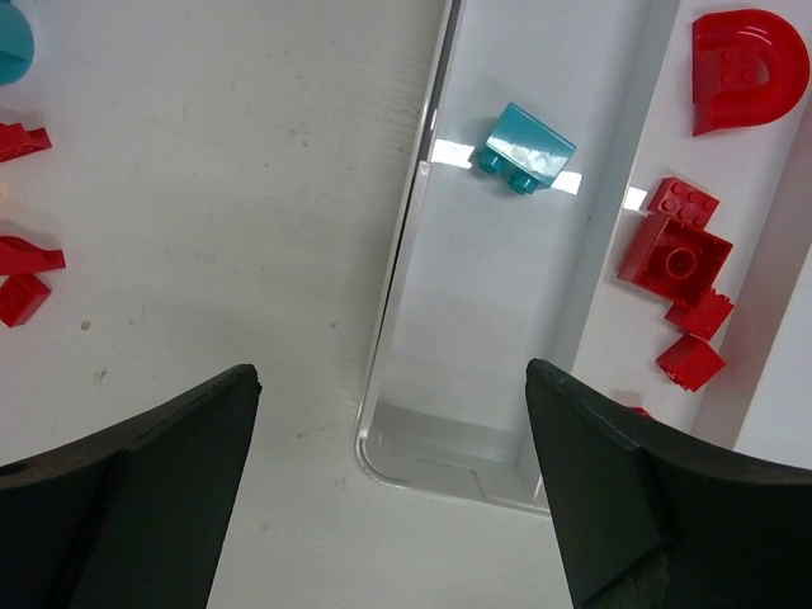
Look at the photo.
(1) Actual length of the red lego at (678, 199), please. Measure in mm. Number only.
Solution: 26
(2) What's the actual width across the red lego at (678, 199) in mm? Number only.
Solution: 15
(3) Report the depth value at the red lego at (678, 199). Measure in mm. Number only.
Solution: 220
